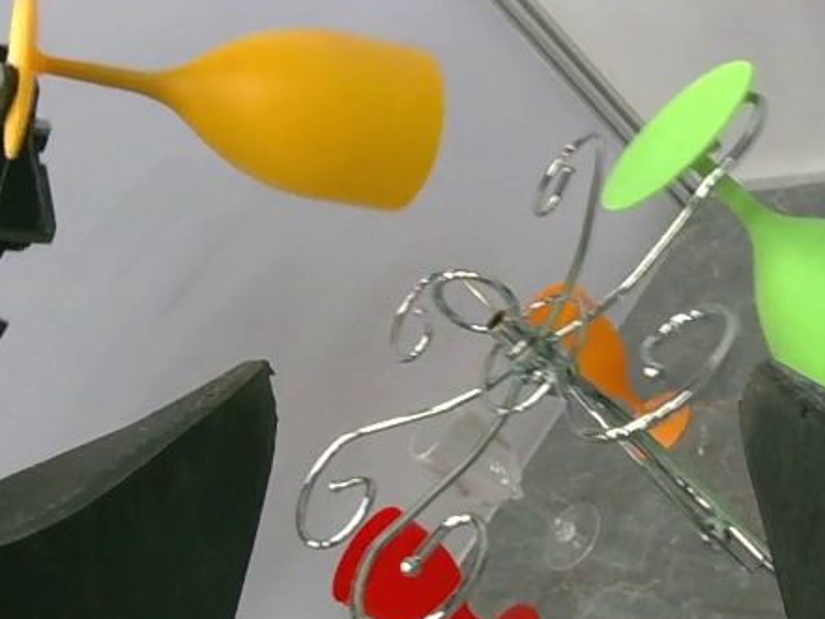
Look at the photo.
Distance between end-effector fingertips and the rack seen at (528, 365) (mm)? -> 163mm
